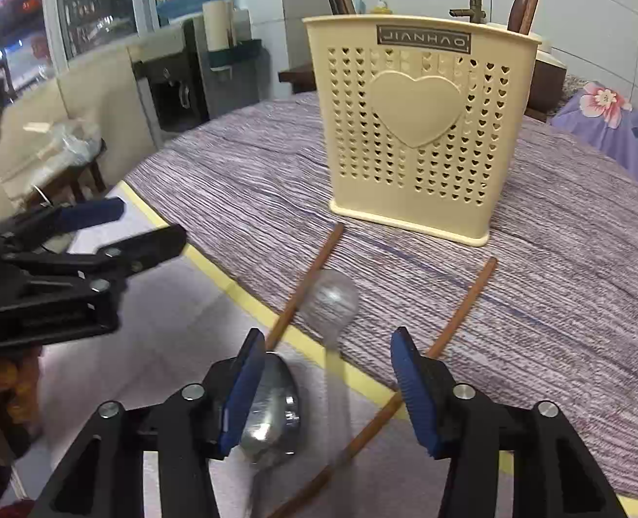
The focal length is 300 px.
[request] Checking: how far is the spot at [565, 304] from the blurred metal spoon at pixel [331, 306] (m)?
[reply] ~0.166 metres.
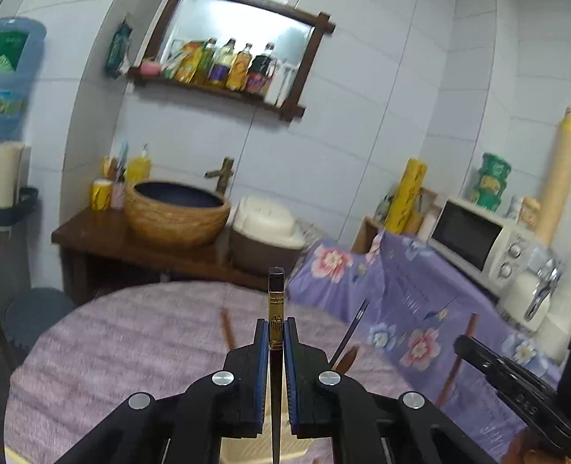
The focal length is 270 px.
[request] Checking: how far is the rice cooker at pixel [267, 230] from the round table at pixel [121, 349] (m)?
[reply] ~0.497 metres.
